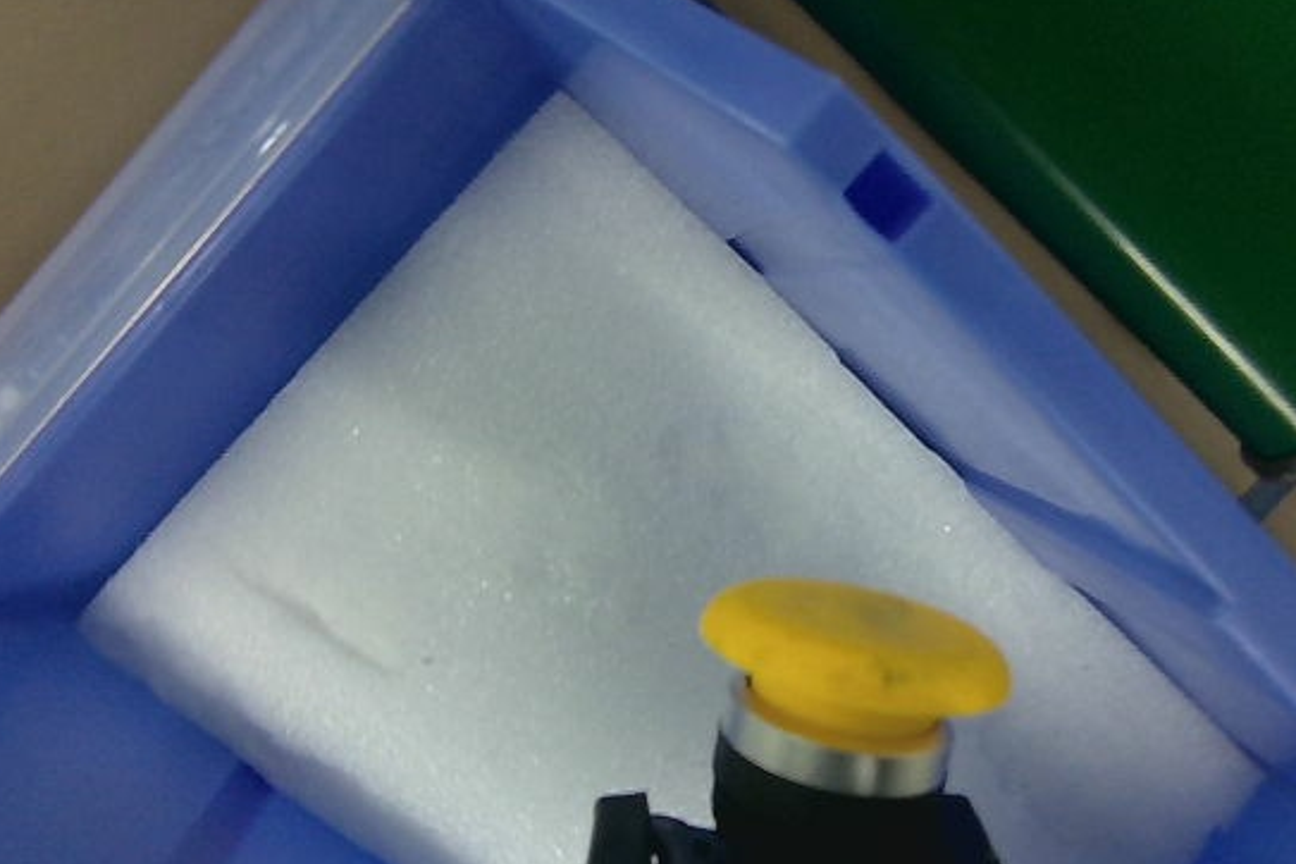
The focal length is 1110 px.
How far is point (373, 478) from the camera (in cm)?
26.1
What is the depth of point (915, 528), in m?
0.27
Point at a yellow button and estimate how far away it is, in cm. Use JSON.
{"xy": [855, 667], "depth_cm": 13.9}
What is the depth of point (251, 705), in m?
0.27
